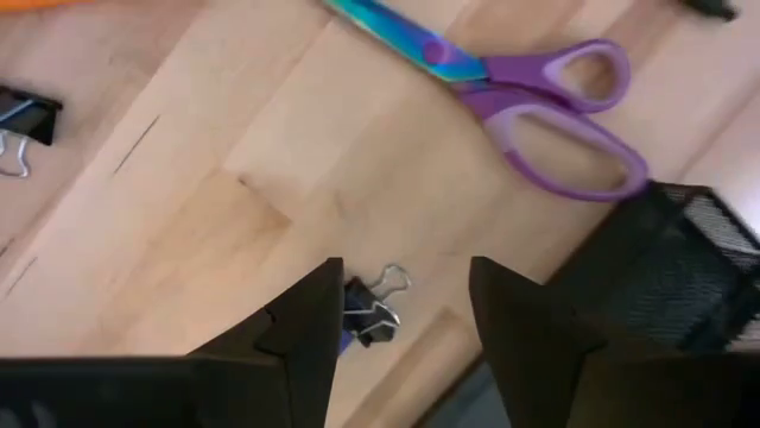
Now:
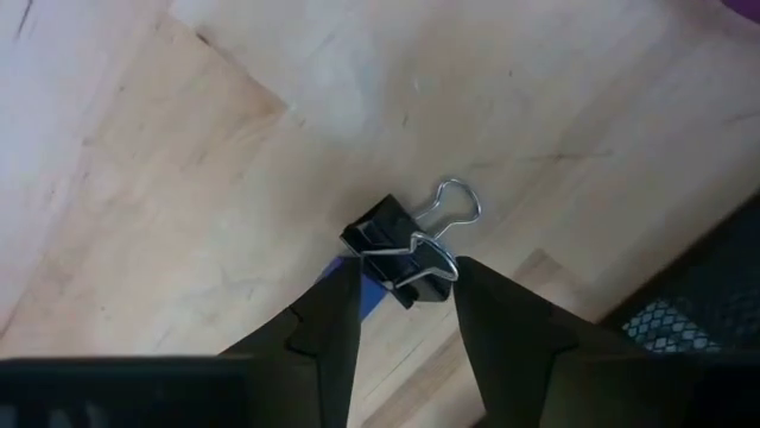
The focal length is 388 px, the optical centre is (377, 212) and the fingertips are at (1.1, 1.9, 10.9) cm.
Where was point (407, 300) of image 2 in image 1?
[367, 342]
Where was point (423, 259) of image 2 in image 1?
[378, 315]
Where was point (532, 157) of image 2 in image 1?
[438, 252]
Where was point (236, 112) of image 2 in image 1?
[259, 225]
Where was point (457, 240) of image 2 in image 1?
[396, 303]
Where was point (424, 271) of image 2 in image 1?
[378, 322]
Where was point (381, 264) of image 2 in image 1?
[351, 319]
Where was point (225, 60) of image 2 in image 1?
[254, 194]
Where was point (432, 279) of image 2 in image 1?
[384, 328]
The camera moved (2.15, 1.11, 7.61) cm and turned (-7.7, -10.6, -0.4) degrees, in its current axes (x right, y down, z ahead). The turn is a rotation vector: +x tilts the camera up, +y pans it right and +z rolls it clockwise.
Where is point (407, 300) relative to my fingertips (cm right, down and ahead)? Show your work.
Match in image 1: (367, 342)
Lens distortion: small
Without the rotation = (367, 342) rotated by (7.7, 10.6, 0.4) degrees = (438, 287)
Shift in x = 438 - 407 = 31 px
Pixels from centre = 438 - 377 = 61 px
Depth = (focal length · move right - pixels from centre · move ahead) / shift = (388 · 2.15 - 61 · 7.61) / 31 = (834.2 - 464.21) / 31 = 369.99 / 31 = 11.9 cm
Right of the camera = (x - centre x) · depth / focal length = (407 - 377) · 11.9 / 388 = 0.9 cm
Down from the camera = (y - centre y) · depth / focal length = (300 - 212) · 11.9 / 388 = 2.7 cm
From the fingertips = (right, down, depth) - fingertips = (0.9, 2.7, 11.9) - (1.1, 1.9, 10.9) = (-0.2, 0.8, 1.0) cm
Between the fingers? maybe
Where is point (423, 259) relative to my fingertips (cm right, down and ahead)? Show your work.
Match in image 1: (378, 315)
Lens distortion: small
Without the rotation = (378, 315) rotated by (7.7, 10.6, 0.4) degrees = (449, 262)
Shift in x = 449 - 423 = 26 px
Pixels from centre = 449 - 377 = 72 px
Depth = (focal length · move right - pixels from centre · move ahead) / shift = (388 · 2.15 - 72 · 7.61) / 26 = (834.2 - 547.92) / 26 = 286.28 / 26 = 11.0 cm
Right of the camera = (x - centre x) · depth / focal length = (423 - 377) · 11.0 / 388 = 1.3 cm
Down from the camera = (y - centre y) · depth / focal length = (259 - 212) · 11.0 / 388 = 1.3 cm
From the fingertips = (right, down, depth) - fingertips = (1.3, 1.3, 11.0) - (1.1, 1.9, 10.9) = (0.2, -0.6, 0.1) cm
Between the fingers? yes
